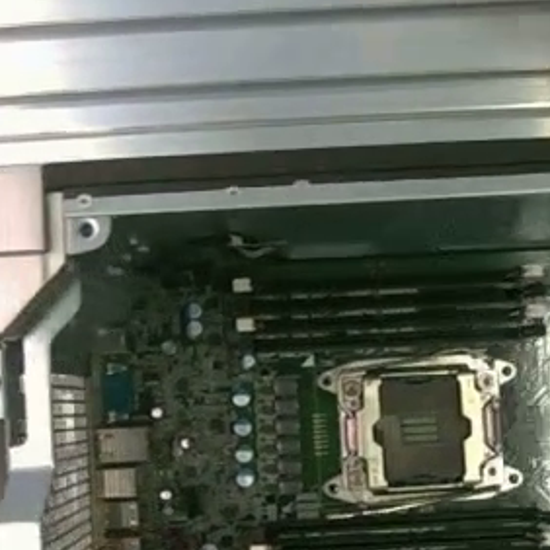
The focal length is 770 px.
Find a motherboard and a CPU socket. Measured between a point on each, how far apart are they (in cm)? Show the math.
Motherboard: pixel (346, 447), depth ≈ 39.7 cm
CPU socket: pixel (420, 418), depth ≈ 39.9 cm
Offset in the image plane ≈ 4.1 cm
Depth offset = 39.9 - 39.7 = 0.2 cm
Total distance = sqrt(offset in the image plane^2 + depth offset^2) = sqrt(4.1^2 + 0.2^2) = 4.1 cm
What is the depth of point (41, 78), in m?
0.43
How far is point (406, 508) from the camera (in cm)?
40.0
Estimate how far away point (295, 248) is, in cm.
38.4
